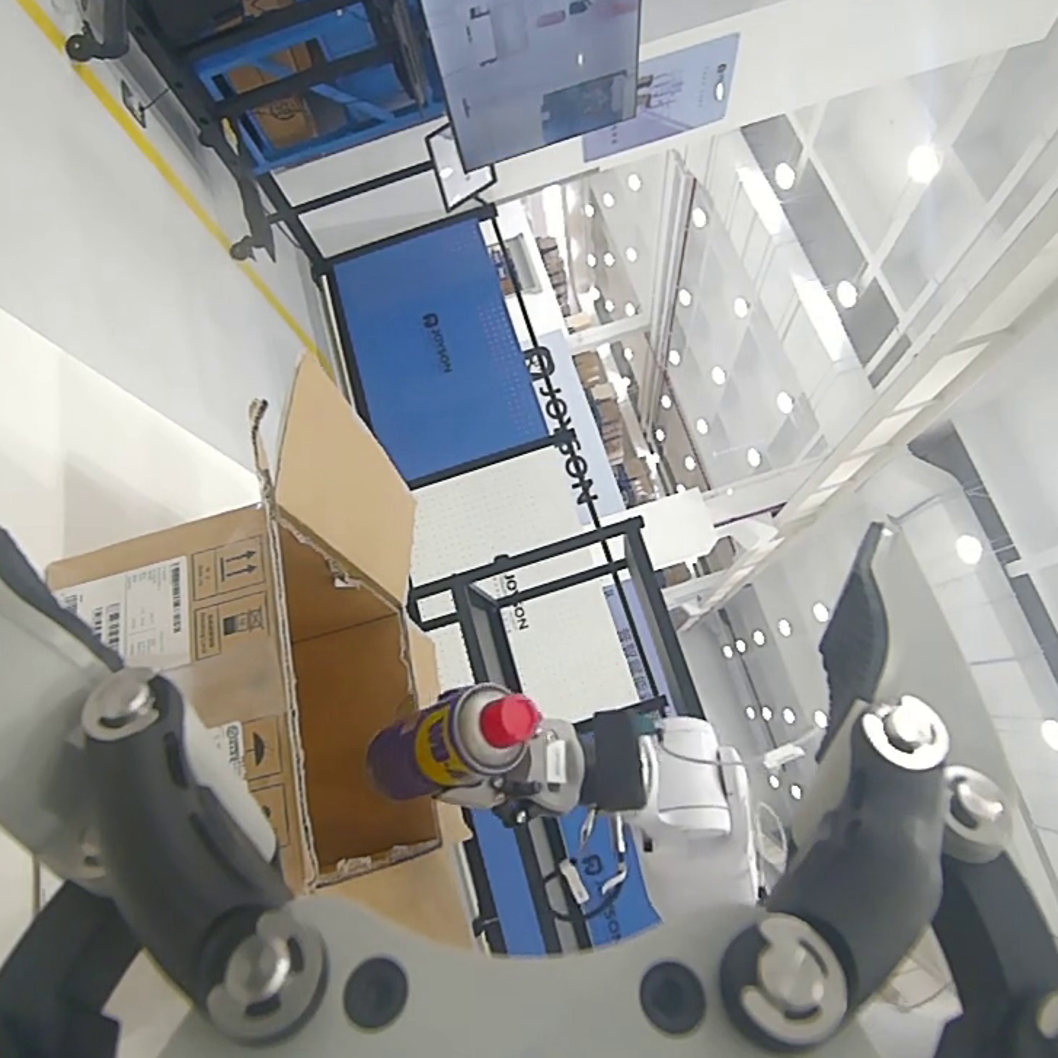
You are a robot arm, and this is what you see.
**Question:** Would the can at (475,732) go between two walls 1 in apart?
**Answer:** No.

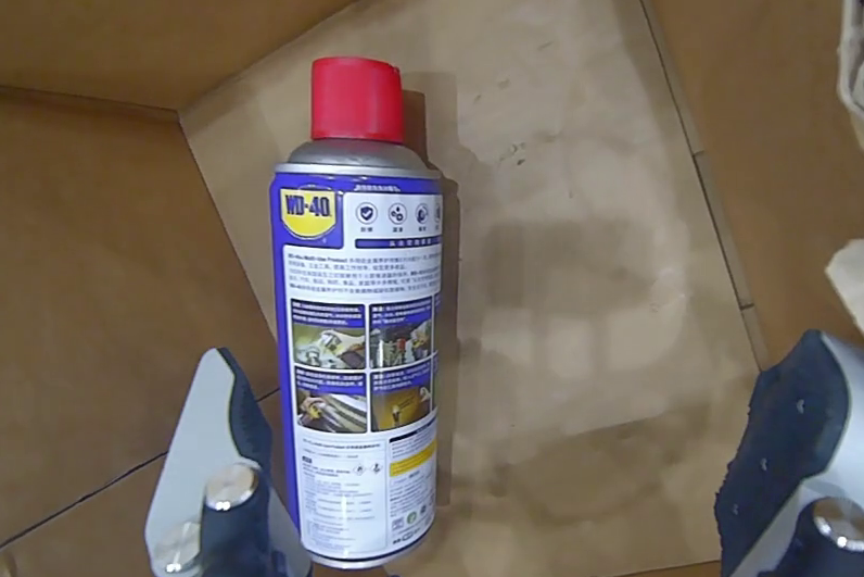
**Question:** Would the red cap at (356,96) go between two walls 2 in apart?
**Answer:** Yes.

